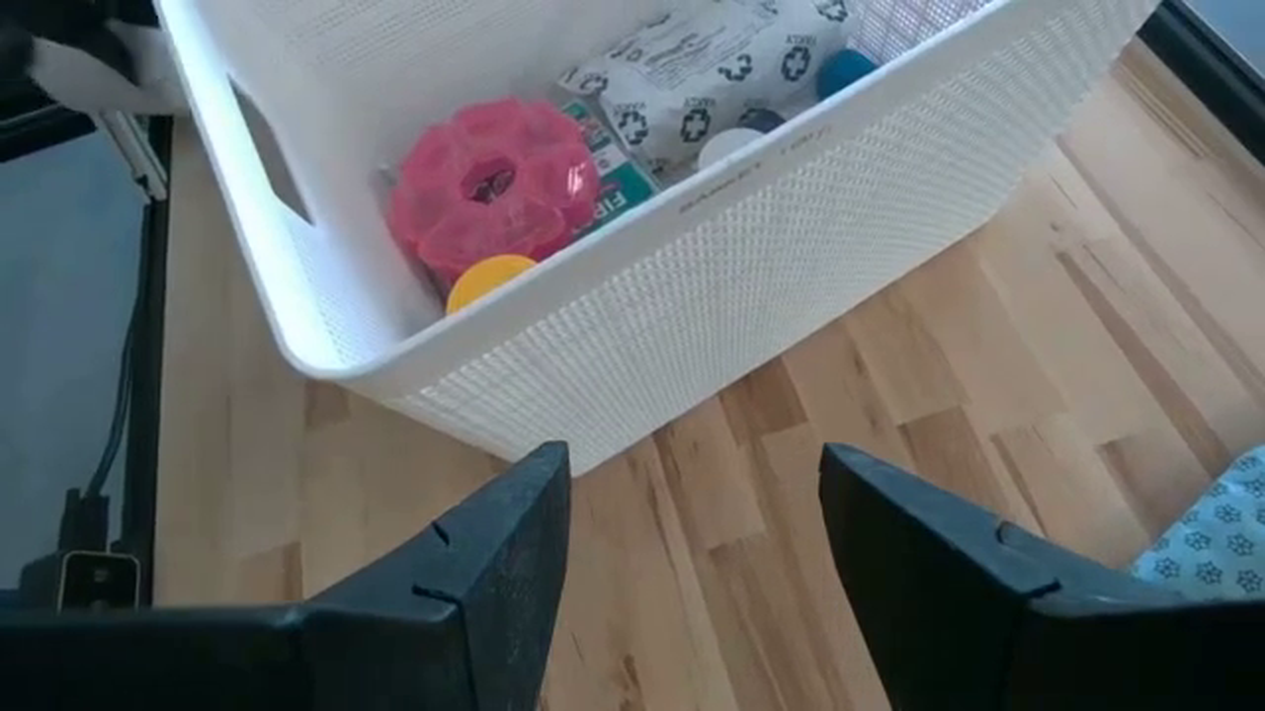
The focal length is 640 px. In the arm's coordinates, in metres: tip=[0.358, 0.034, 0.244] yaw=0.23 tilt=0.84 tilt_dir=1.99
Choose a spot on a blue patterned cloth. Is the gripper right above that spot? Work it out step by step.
Blue patterned cloth: at (1216, 534)
Spot straight below the gripper: (763, 605)
Gap right in the image ≈ 0.210 m
Gap up in the image ≈ 0.027 m
Image right, in the arm's axes = (cos(yaw), sin(yaw)) = (cos(0.23), sin(0.23)) = (0.974, 0.228)
Image up, in the arm's axes = (-sin(yaw), cos(yaw)) = (-0.228, 0.974)
Move = gap right × image right + gap up × image up = 0.210 × (0.974, 0.228) + 0.027 × (-0.228, 0.974) = (0.198, 0.074) m
New position = tip + move = (0.358, 0.034) + (0.198, 0.074) = (0.556, 0.108) m
Length of the move = √(0.198² + 0.074²) = 0.211 m
Lined up (within 0.02 m)? 0.211 ≥ 0.02, so no
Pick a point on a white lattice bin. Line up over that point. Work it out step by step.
White lattice bin: at (793, 218)
Spot straight below the gripper: (763, 605)
Gap right in the image ≈ 0.026 m
Gap up in the image ≈ 0.118 m
Image right, in the arm's axes = (cos(yaw), sin(yaw)) = (cos(0.23), sin(0.23)) = (0.974, 0.228)
Image up, in the arm's axes = (-sin(yaw), cos(yaw)) = (-0.228, 0.974)
Move = gap right × image right + gap up × image up = 0.026 × (0.974, 0.228) + 0.118 × (-0.228, 0.974) = (-0.002, 0.121) m
New position = tip + move = (0.358, 0.034) + (-0.002, 0.121) = (0.356, 0.155) m
Length of the move = √((-0.002)² + 0.121²) = 0.121 m
Lined up before moving (within 0.02 m)? 0.121 ≥ 0.02, so no
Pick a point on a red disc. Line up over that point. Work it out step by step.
Red disc: at (485, 178)
Spot straight below the gripper: (763, 605)
Gap right in the image ≈ -0.145 m
Gap up in the image ≈ 0.236 m
Image right, in the arm's axes = (cos(yaw), sin(yaw)) = (cos(0.23), sin(0.23)) = (0.974, 0.228)
Image up, in the arm's axes = (-sin(yaw), cos(yaw)) = (-0.228, 0.974)
Move = gap right × image right + gap up × image up = -0.145 × (0.974, 0.228) + 0.236 × (-0.228, 0.974) = (-0.195, 0.197) m
New position = tip + move = (0.358, 0.034) + (-0.195, 0.197) = (0.163, 0.231) m
Length of the move = √((-0.195)² + 0.197²) = 0.277 m
Lined up before moving (within 0.02 m)? 0.277 ≥ 0.02, so no
